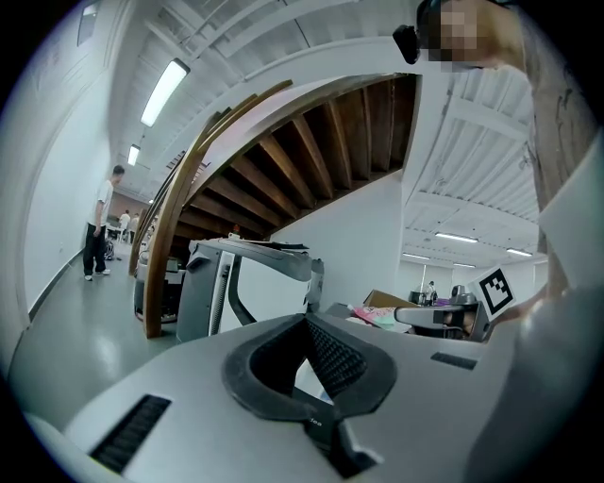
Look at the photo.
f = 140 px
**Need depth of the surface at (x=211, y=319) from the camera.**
Approximately 53.2 centimeters.

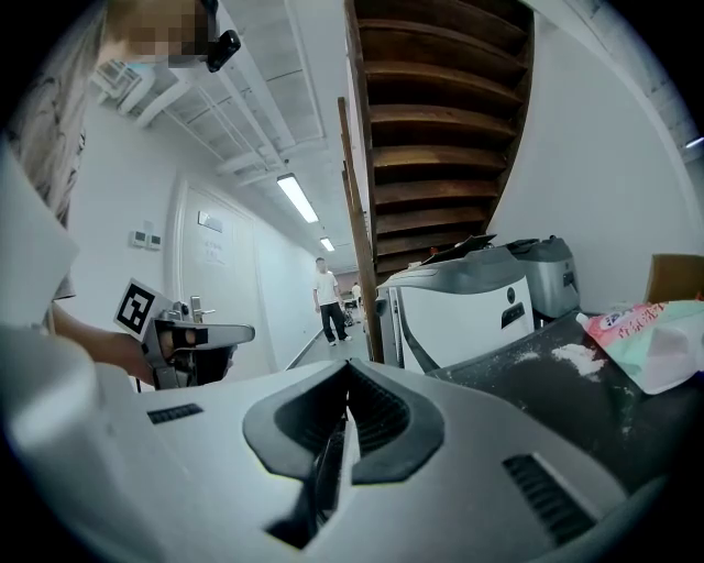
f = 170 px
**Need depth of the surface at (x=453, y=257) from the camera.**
Approximately 59.7 centimeters.

